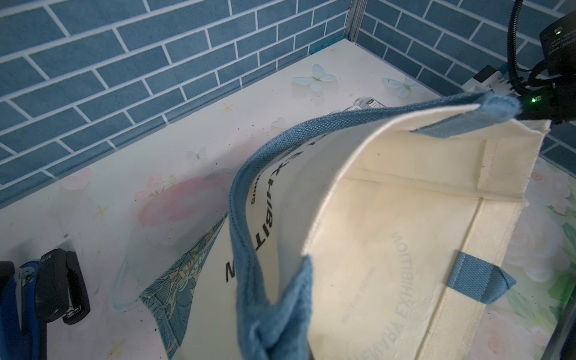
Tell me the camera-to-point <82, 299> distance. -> 29.7 cm
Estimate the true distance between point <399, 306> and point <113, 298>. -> 39.2 cm
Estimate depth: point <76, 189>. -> 39.0 cm
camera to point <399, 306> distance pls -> 20.9 cm
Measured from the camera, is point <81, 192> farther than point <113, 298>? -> Yes
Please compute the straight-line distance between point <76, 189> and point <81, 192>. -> 1.4 cm
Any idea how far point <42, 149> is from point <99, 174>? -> 10.2 cm
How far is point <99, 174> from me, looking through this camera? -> 40.4 cm
